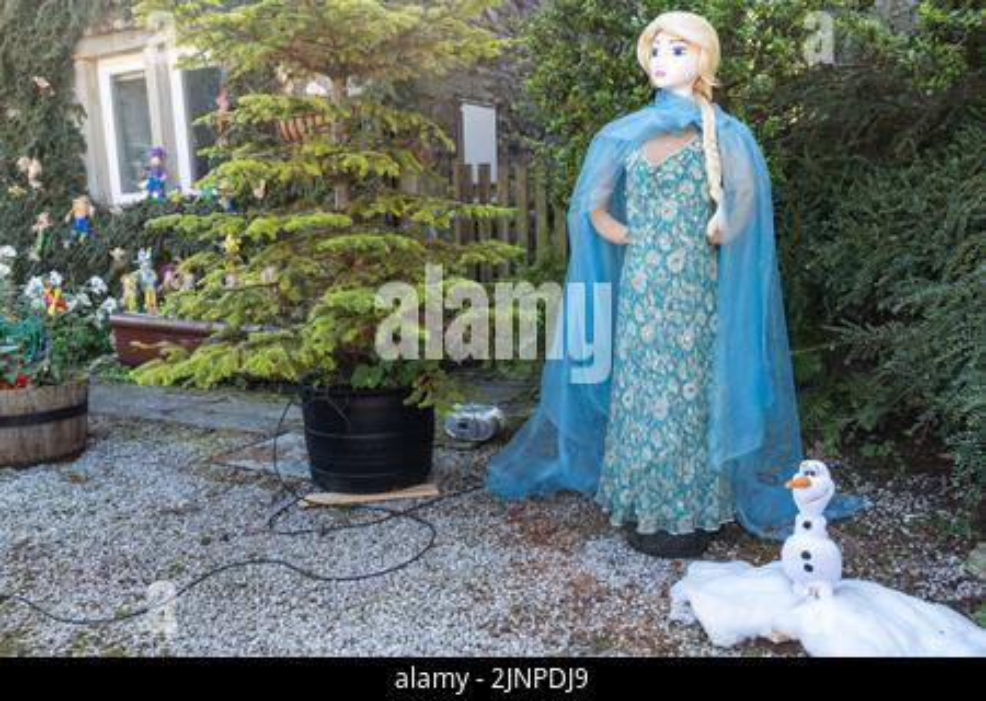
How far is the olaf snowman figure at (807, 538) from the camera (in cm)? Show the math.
Endpoints: (801, 461), (813, 588)
Actual size ≈ 33.2 cm
Size in the image = sqrt((813 - 801)^2 + (588 - 461)^2) = 128 px
Focal length ≈ 840 px
Depth = focal length * actual size / size in the image = 840 * 33.2 / 128 = 217.9 cm
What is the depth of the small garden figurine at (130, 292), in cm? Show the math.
Endpoints: (128, 272), (131, 312)
Actual size ≈ 29.7 cm
Size in the image = sqrt((131 - 128)^2 + (312 - 272)^2) = 40 px
Depth = focal length * actual size / size in the image = 840 * 29.7 / 40 = 623.7 cm
